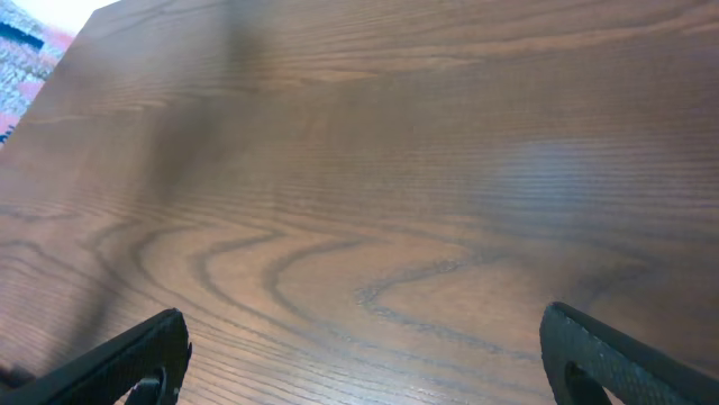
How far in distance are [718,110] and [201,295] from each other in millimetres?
429

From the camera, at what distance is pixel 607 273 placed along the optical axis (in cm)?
22.2

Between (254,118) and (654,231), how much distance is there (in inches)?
15.28

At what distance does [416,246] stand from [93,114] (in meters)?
0.641

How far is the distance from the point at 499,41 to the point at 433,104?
8.3cm

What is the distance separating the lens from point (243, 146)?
419 millimetres

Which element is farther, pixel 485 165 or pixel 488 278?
pixel 485 165

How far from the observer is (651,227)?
0.223 metres

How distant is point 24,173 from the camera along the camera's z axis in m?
0.647

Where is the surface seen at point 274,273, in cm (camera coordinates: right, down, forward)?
(-7.3, 6.5, 32.7)

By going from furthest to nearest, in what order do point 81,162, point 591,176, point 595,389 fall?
point 81,162 > point 591,176 > point 595,389

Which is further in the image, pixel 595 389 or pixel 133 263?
pixel 133 263

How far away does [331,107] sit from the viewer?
0.385m

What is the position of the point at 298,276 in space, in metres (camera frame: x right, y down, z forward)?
(-0.050, 0.065, 0.315)

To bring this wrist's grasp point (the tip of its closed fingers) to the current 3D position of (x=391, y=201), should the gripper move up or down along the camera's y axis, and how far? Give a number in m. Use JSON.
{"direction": "up", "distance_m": 0.034}

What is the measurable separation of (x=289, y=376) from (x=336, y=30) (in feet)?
1.232

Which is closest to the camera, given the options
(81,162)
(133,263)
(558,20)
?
(558,20)

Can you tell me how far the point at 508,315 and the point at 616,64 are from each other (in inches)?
8.17

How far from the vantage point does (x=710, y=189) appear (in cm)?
21.8

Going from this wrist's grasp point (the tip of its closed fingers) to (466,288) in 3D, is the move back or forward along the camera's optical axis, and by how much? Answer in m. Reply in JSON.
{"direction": "forward", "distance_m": 0.159}

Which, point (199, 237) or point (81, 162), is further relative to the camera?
point (81, 162)

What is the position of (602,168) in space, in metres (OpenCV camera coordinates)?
(0.170, -0.022, 0.249)

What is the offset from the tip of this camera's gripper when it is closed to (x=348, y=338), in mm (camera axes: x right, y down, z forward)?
(-5, 68, 179)

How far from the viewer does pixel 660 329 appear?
20.1cm

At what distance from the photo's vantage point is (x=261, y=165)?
39.2 centimetres

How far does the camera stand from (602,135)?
25.8 centimetres

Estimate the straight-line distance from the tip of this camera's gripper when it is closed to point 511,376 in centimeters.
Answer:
17.4
